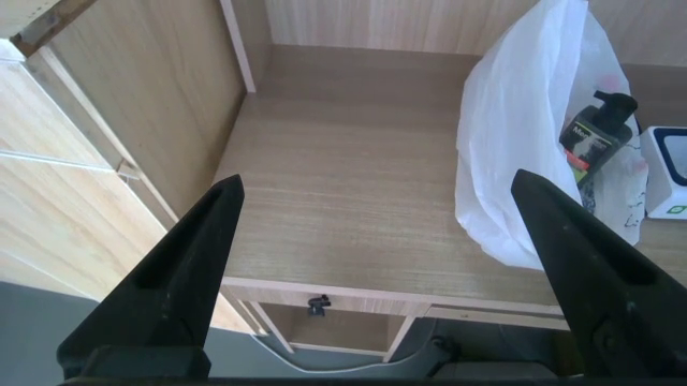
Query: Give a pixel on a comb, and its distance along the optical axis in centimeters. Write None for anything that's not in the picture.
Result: None
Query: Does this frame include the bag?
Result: Yes
